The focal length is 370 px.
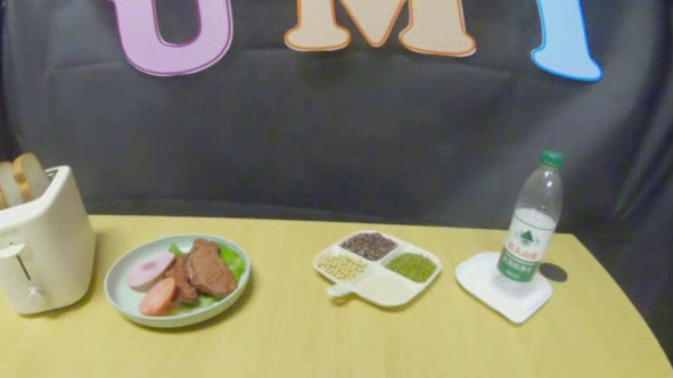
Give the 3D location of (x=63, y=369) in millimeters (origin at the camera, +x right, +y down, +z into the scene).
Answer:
(-317, 233, 301)

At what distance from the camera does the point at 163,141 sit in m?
0.748

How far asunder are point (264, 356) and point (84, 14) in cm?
87.9

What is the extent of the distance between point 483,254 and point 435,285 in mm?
127

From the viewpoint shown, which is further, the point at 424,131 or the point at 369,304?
the point at 424,131

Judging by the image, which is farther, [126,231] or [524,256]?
[126,231]

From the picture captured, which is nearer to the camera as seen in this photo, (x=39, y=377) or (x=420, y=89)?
(x=39, y=377)

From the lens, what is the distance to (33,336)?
0.341 m

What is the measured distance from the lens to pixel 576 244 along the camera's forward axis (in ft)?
2.096

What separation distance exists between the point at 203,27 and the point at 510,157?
2.211ft

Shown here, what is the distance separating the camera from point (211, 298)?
455mm

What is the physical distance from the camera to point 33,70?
2.153ft

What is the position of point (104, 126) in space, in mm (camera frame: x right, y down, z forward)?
(-515, -190, 731)

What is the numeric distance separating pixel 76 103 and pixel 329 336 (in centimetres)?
79.8

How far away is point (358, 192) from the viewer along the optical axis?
0.776 meters

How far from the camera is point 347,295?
490 mm

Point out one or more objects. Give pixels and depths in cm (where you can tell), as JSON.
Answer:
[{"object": "water bottle", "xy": [531, 221]}, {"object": "white toaster", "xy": [35, 244], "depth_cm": 35.6}]

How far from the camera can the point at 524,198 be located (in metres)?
0.462
